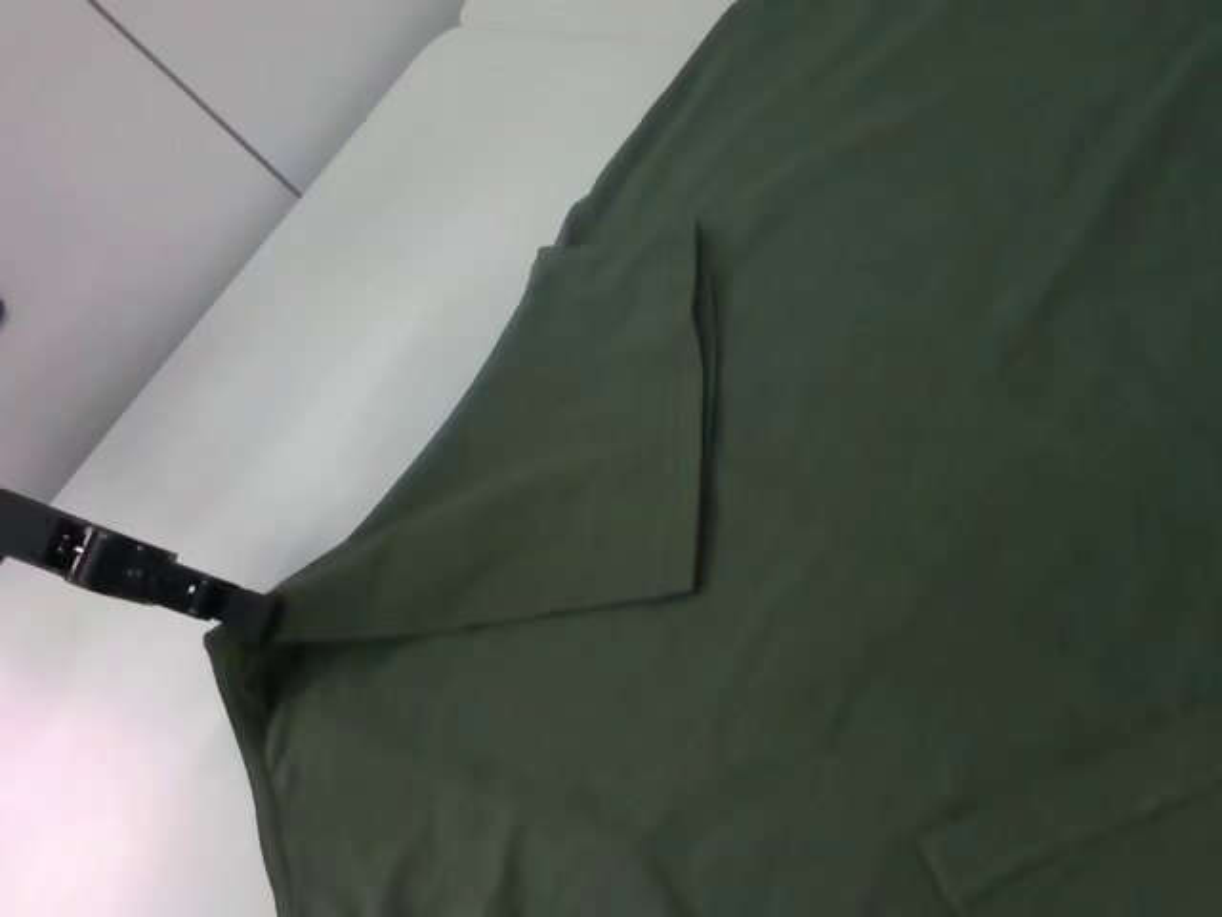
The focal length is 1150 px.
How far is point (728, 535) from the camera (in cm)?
41.7
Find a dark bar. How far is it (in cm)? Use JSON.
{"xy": [239, 608], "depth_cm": 49.9}
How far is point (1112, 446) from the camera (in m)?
0.35
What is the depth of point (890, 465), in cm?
39.2
